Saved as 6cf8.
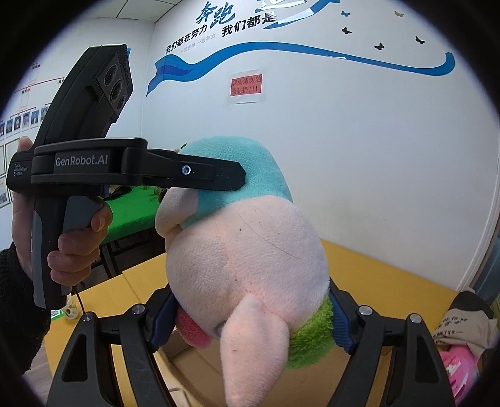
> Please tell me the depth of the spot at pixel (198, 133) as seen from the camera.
The camera is 1204 mm from the spot at pixel (198, 133).
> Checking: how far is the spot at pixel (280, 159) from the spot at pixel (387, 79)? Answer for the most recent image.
The distance is about 684 mm.
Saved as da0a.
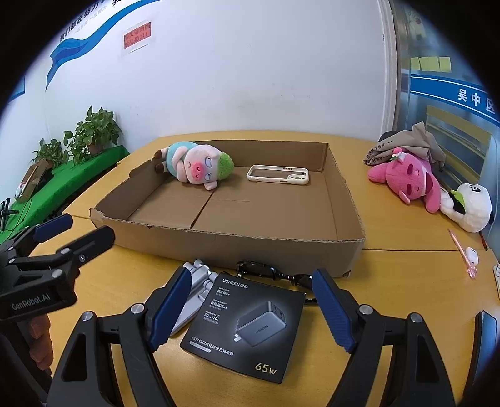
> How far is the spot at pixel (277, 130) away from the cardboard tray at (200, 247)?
I'd say 819 mm.
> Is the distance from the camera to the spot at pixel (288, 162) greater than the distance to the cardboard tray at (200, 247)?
Yes.
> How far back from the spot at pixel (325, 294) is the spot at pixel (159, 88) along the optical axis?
About 740 mm.
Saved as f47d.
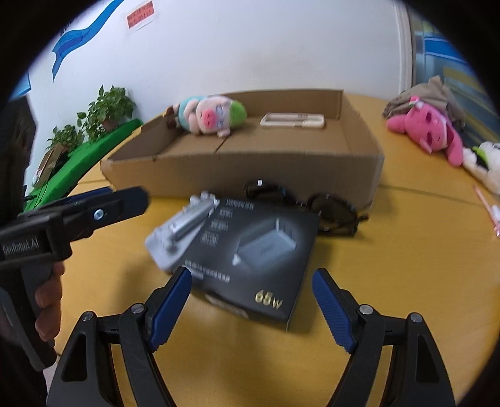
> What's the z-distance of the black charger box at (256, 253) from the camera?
About 145 mm from the camera.
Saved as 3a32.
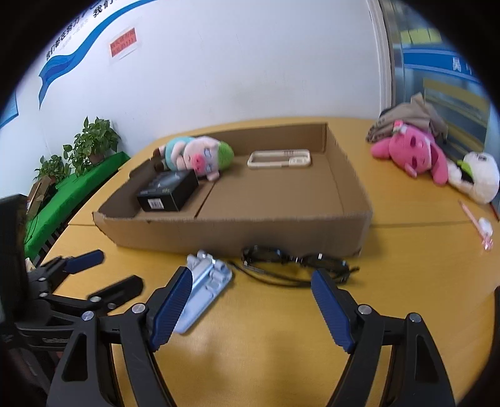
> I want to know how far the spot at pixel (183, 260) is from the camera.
Maybe 267 mm.
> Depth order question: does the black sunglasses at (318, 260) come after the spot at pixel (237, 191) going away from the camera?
No.
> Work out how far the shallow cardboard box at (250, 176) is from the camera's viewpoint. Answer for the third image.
About 205 mm from the camera.
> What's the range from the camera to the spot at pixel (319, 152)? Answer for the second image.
The depth is 456 mm.
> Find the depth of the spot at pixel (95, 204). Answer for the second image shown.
About 437 mm.
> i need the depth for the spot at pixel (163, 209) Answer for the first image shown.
Close to 104 mm.
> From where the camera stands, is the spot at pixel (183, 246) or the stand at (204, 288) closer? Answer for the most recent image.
The stand at (204, 288), by the look of it.
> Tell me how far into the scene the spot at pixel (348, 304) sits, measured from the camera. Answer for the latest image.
The spot at pixel (348, 304) sits about 75 mm away.
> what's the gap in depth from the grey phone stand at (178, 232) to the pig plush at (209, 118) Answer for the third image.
The pig plush at (209, 118) is 166 mm farther back.
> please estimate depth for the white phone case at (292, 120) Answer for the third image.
I'd say 402 mm.
